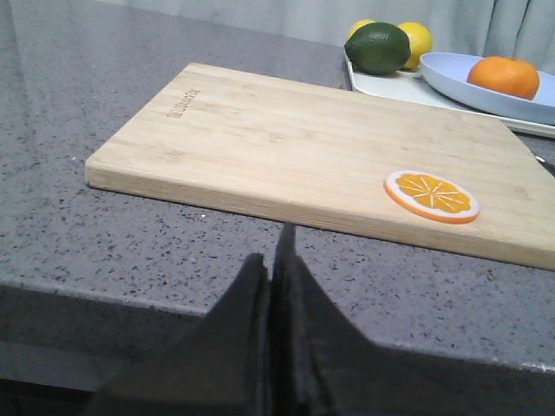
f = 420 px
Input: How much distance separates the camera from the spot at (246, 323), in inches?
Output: Around 3.1 in.
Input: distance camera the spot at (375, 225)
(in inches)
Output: Around 9.7 in.
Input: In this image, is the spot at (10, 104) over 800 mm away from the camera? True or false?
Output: False.
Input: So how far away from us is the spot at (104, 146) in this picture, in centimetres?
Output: Around 26.2 cm.
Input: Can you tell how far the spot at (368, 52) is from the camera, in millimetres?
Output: Around 558 mm.
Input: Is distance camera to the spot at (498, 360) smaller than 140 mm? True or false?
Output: False.
